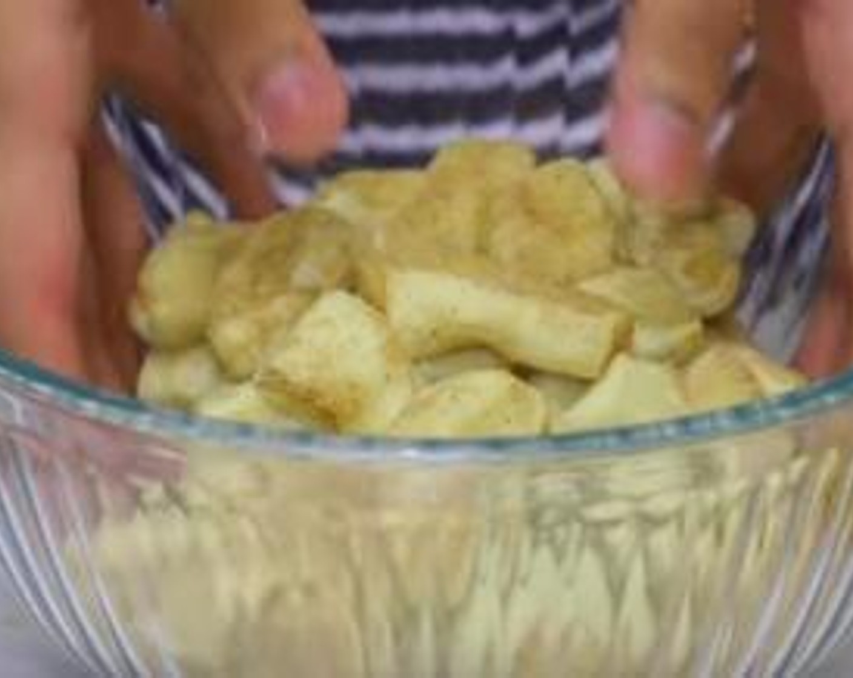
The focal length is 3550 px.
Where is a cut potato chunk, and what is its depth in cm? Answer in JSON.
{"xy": [501, 321], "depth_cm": 77.2}
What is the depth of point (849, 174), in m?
0.776
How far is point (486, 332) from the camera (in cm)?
77.7
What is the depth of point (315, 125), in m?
0.891
